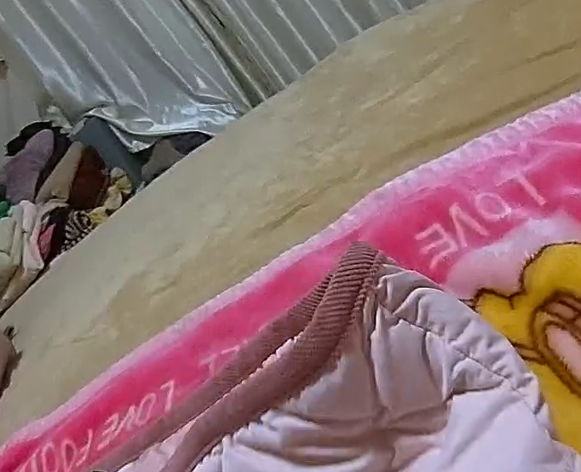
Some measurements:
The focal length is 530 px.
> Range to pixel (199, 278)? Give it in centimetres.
About 73.6 centimetres.
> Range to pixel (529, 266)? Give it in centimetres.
About 33.2 centimetres.
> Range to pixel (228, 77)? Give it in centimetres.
About 238.3 centimetres.
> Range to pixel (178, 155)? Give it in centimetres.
About 223.8 centimetres.
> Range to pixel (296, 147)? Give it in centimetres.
About 93.2 centimetres.
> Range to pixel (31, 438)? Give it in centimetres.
About 66.5 centimetres.
